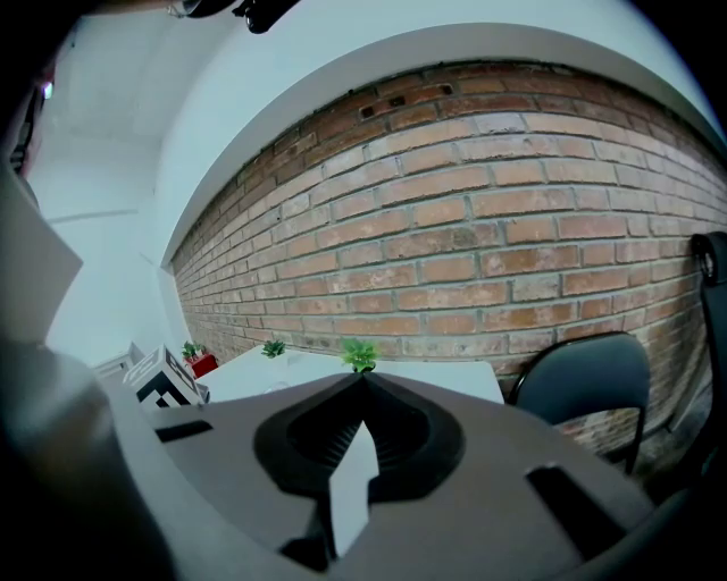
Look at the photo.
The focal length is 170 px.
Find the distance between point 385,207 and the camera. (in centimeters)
34.5 centimeters
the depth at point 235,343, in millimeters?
768 millimeters
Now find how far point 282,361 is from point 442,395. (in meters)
0.483 meters
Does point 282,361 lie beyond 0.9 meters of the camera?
nope
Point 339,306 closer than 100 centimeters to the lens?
yep
